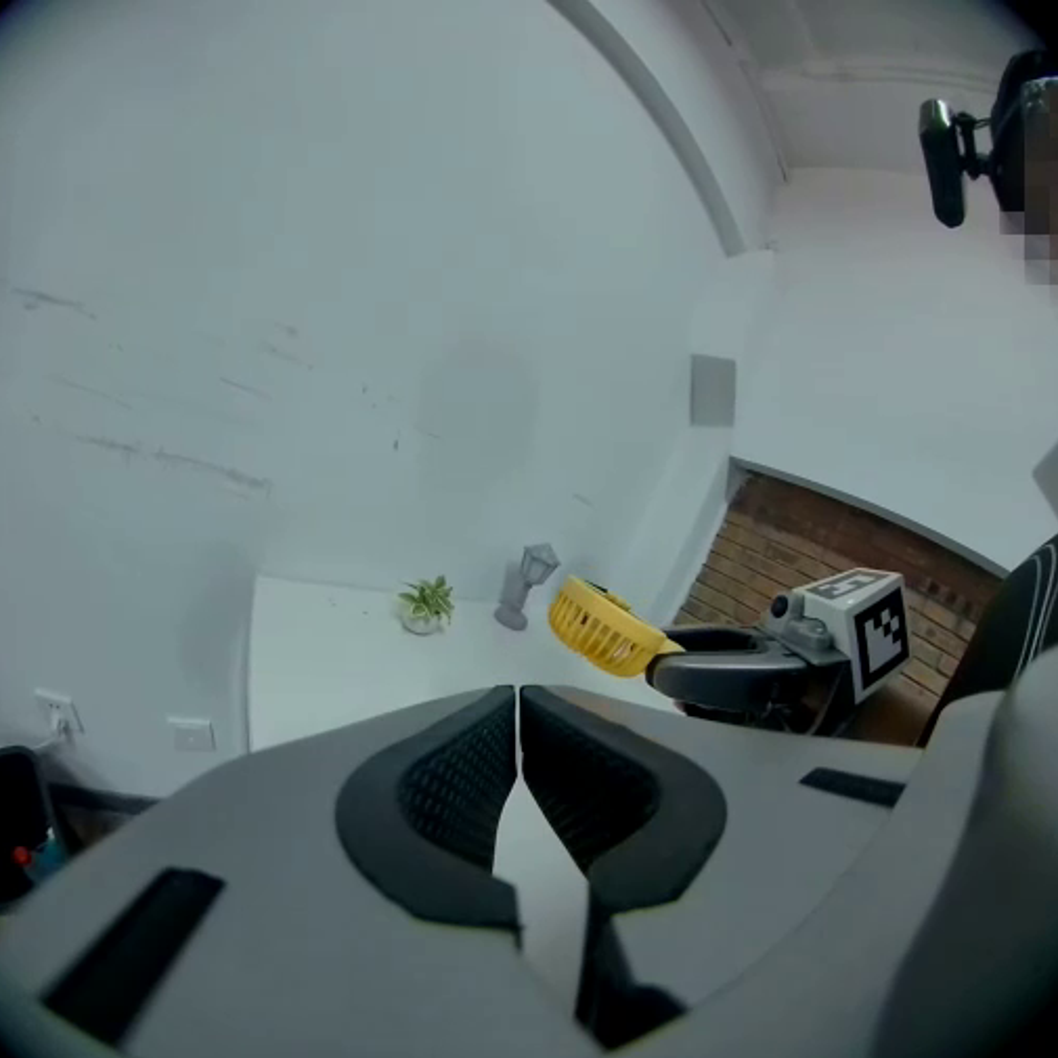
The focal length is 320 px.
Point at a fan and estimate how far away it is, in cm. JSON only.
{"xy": [602, 627], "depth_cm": 18.3}
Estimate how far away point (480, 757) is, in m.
0.075
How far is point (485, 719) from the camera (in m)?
0.080
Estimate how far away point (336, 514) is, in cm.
44.7
